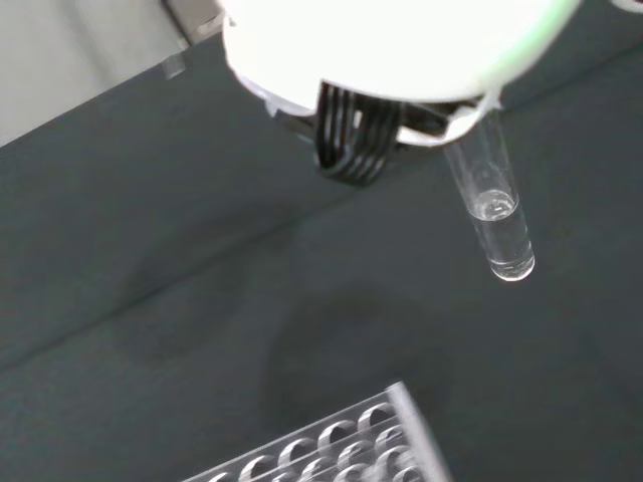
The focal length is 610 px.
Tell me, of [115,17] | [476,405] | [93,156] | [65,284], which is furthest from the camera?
[115,17]

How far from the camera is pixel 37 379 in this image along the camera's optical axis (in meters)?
0.51

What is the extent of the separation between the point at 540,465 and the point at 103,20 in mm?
1075

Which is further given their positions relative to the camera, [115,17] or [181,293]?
[115,17]

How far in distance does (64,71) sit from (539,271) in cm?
100.4

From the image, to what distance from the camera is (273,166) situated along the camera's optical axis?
566 mm

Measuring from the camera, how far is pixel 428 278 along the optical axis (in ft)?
1.46

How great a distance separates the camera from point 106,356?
1.650 ft

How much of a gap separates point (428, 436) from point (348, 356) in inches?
3.12

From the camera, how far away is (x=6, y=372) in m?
0.53

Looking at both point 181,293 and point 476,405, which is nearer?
point 476,405

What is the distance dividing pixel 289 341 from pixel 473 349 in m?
0.13

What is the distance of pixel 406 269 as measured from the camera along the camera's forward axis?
455mm

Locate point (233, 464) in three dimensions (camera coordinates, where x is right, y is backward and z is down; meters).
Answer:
(-0.056, -0.378, 0.136)

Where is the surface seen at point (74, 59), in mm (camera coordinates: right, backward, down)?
(-456, -1133, -334)

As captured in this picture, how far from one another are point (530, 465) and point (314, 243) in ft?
0.75

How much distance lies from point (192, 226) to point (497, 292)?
10.97 inches

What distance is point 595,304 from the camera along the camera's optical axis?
0.39m

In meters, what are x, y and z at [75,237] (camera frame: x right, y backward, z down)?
(-0.242, -0.601, -0.004)

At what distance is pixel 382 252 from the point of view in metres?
0.47

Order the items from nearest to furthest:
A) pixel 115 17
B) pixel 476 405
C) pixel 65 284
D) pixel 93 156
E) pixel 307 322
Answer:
pixel 476 405 < pixel 307 322 < pixel 65 284 < pixel 93 156 < pixel 115 17

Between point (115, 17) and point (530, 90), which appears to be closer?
point (530, 90)

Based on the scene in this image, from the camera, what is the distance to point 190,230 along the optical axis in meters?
0.55
